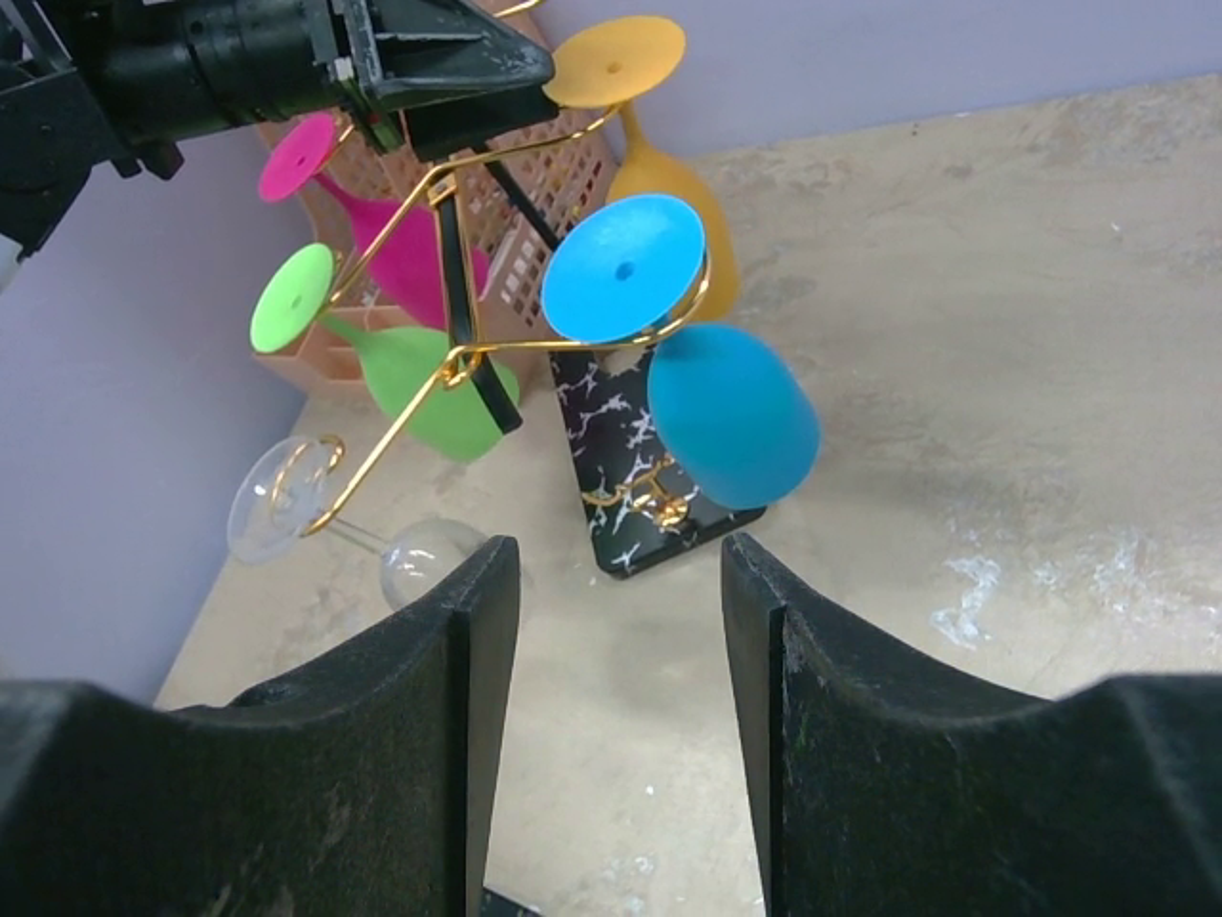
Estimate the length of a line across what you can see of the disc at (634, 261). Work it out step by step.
Actual size ≈ 7.5 cm
Edge pixels: (547, 320), (699, 218)
Size in pixels = √((699 - 547)² + (320 - 218)²) = 183 px
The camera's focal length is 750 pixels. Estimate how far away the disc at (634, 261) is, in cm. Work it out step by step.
Depth = focal length × actual size / size in pixels = 750 × 7.5 / 183 = 30.7 cm
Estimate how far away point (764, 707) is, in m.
0.10
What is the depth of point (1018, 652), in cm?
44.2
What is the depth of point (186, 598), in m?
0.84
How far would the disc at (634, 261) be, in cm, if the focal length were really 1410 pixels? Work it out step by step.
Depth = focal length × actual size / size in pixels = 1410 × 7.5 / 183 = 57.8 cm
